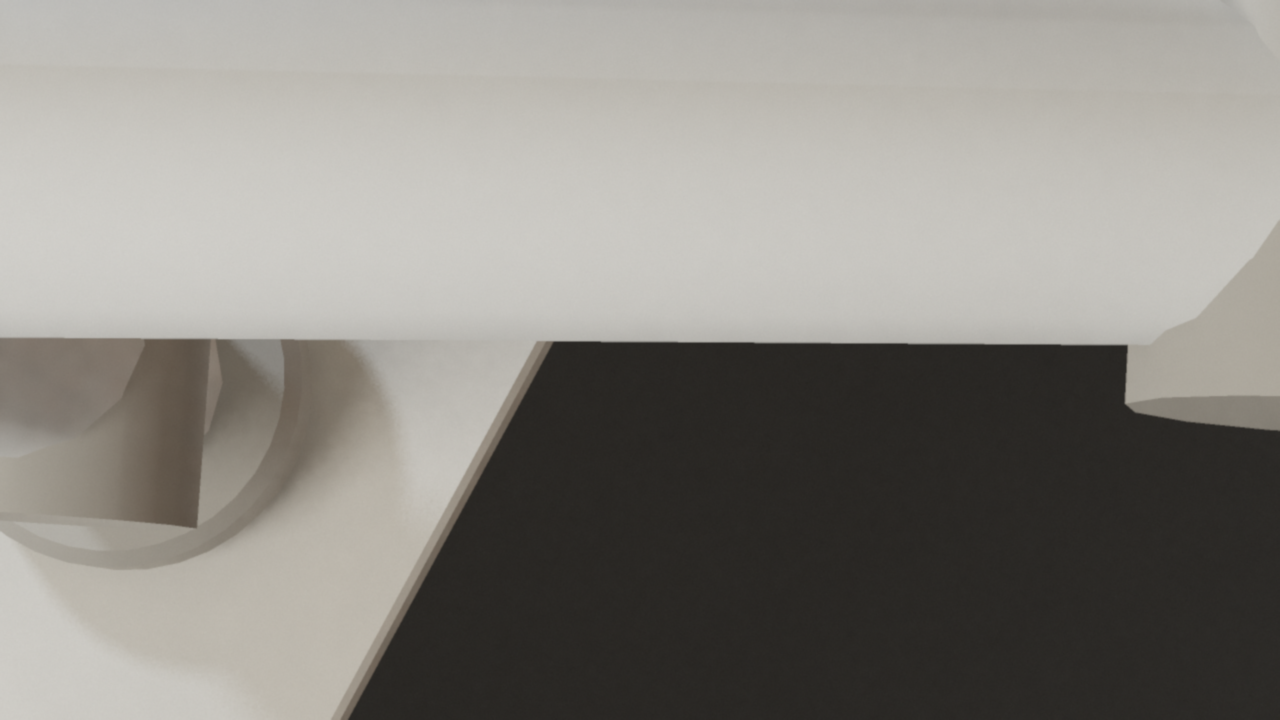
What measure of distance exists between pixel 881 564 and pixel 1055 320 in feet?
3.906

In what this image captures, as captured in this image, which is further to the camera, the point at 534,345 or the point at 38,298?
the point at 534,345

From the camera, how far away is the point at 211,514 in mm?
865

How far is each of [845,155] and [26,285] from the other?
0.377 ft

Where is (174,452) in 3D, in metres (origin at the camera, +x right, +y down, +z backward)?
(-0.100, 0.020, -0.758)

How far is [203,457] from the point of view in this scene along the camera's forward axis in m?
0.866

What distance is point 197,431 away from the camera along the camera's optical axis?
77.1 centimetres

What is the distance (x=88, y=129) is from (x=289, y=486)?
436 mm

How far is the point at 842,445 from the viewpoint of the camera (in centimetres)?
170.6

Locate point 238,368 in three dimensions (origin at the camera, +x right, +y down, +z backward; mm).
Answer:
(-99, 2, -868)

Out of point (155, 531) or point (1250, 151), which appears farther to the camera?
point (155, 531)

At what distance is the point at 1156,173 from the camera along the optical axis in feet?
1.655

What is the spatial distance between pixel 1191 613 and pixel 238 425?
0.914 m

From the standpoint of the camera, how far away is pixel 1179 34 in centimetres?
51.2

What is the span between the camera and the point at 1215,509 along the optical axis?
1703 millimetres

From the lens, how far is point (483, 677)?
1696 millimetres

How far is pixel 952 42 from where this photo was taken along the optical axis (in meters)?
0.503

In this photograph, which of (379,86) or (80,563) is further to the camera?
(80,563)

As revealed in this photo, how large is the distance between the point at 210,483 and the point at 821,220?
39.6 cm

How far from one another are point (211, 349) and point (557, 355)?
856mm

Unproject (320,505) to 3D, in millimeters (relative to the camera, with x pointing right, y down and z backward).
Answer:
(-82, 37, -900)
